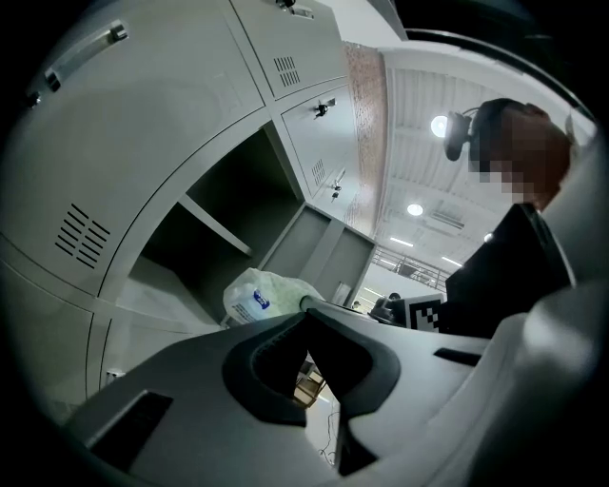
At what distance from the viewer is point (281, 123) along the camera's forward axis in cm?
25.4

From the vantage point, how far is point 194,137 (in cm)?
14.8

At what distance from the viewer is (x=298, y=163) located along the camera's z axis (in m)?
0.348

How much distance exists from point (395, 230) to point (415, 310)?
6059mm

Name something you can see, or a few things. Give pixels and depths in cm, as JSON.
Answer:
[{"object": "bag", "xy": [259, 293], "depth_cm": 15.6}]

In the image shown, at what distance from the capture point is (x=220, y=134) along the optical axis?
0.176 m

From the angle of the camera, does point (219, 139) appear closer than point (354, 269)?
Yes

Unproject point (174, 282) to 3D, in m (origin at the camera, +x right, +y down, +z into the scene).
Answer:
(-0.385, 0.118, 0.326)

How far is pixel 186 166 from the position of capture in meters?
0.158

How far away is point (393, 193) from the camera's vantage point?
4147mm

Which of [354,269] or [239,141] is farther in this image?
[354,269]

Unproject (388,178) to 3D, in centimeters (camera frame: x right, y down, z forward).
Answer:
(245.0, -191.4, 370.3)

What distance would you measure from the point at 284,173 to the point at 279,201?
12.9 centimetres

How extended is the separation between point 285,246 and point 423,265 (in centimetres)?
612.9

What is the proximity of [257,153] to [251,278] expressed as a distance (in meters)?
0.346

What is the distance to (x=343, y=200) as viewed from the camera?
2.291 feet

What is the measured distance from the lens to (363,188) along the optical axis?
92.84 inches
